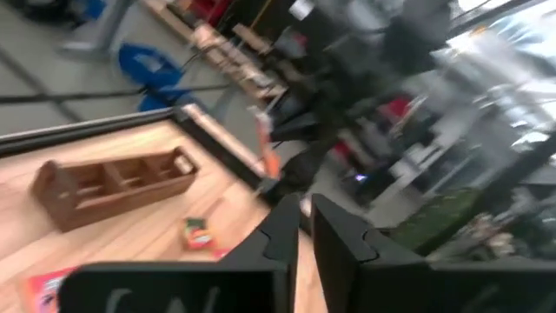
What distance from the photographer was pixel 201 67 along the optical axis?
394.0 cm

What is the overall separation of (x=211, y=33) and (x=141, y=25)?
1.77 metres

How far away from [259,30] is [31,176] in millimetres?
4959

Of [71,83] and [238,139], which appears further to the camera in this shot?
[238,139]

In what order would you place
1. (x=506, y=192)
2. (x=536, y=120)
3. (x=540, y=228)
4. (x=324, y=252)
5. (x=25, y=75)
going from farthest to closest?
(x=540, y=228)
(x=536, y=120)
(x=25, y=75)
(x=506, y=192)
(x=324, y=252)

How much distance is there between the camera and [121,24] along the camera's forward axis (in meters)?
2.63

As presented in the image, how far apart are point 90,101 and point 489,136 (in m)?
5.09

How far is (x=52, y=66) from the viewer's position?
2.06m

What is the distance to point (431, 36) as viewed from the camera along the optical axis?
27.0 centimetres

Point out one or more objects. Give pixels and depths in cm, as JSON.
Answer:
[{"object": "wooden compartment box", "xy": [114, 186], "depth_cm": 42.7}]

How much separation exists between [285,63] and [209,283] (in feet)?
1.11

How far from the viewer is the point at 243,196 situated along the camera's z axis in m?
0.71

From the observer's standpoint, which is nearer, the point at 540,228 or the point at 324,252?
the point at 324,252

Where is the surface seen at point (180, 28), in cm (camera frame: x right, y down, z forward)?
(-73.0, -95.4, 203.9)

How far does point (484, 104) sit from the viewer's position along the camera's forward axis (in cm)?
416.3

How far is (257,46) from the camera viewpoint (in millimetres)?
4647

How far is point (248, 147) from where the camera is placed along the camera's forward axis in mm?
3226

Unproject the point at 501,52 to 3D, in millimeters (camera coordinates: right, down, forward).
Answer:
(3084, -1482, 3876)
